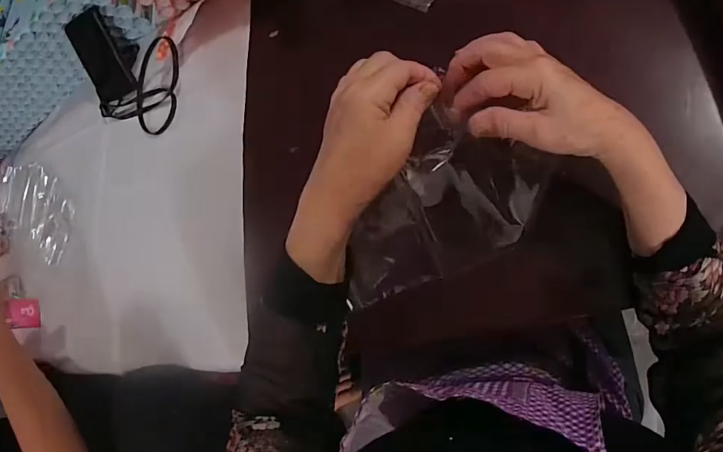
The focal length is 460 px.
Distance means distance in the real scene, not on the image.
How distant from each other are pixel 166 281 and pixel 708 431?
603mm

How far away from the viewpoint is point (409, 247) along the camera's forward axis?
440 mm

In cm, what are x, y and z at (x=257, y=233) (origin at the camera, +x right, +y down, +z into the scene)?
(-12.1, 0.8, 52.6)

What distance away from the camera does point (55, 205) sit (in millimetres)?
717

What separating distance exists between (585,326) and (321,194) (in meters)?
0.409

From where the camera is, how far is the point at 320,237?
0.310 meters

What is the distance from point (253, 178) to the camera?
0.538 metres

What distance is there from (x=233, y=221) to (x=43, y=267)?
1.659ft

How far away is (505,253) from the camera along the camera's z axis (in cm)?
50.6

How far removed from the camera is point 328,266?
32.4 centimetres

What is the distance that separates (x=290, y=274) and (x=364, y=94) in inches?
6.20

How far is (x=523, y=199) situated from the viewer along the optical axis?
0.395 meters

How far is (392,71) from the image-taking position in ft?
0.997

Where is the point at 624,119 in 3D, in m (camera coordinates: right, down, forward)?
(0.175, -0.075, 0.266)

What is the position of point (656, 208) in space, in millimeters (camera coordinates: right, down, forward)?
(207, -16, 274)

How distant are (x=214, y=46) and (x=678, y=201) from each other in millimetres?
604

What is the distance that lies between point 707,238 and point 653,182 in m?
0.068

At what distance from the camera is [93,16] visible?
59.3cm
